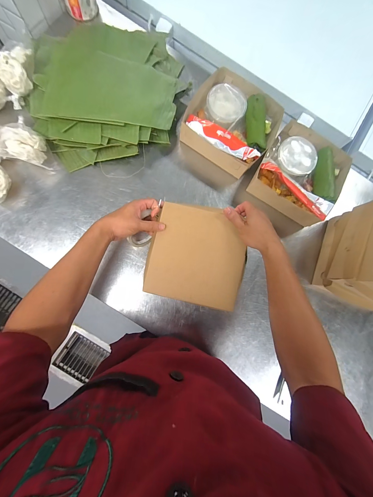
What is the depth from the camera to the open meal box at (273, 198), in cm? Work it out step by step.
Edge pixels: (323, 137), (277, 211)
True span parallel to the image plane ≈ 23.5 cm
Apparent span = √((323 - 277)² + (211 - 137)²) = 87 px
Focal length ≈ 210 px
Depth = focal length × true span / apparent span = 210 × 23.5 / 87 = 56.7 cm
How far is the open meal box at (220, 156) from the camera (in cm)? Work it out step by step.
Edge pixels: (191, 99), (270, 147)
True span parallel to the image plane ≈ 24.5 cm
Apparent span = √((270 - 191)² + (147 - 99)²) = 92 px
Depth = focal length × true span / apparent span = 210 × 24.5 / 92 = 55.9 cm
